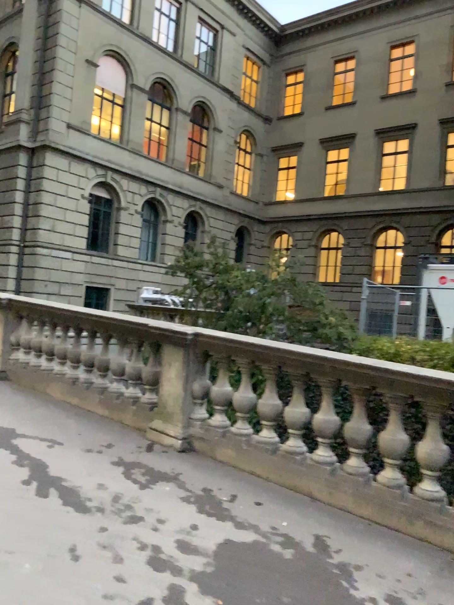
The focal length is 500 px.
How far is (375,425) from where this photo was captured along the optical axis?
347 cm

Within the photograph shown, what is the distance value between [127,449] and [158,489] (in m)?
0.78

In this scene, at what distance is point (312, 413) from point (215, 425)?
2.99 ft

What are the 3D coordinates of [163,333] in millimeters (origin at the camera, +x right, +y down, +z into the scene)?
(-576, 342, 4613)

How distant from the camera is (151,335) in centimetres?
481

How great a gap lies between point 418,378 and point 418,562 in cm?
106

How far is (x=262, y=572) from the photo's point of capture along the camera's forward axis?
267 centimetres

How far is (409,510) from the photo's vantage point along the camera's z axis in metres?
3.23

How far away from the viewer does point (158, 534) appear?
116 inches

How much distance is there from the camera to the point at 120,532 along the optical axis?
2916 mm

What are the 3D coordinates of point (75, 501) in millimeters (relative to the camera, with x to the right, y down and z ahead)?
(-968, 1320, 3242)

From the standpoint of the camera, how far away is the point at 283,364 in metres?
3.89

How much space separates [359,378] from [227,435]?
1.30 meters

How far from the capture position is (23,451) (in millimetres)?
3982

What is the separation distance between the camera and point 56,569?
8.21 ft

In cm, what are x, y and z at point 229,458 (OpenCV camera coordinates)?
(3, 133, 411)

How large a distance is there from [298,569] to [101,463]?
180 cm
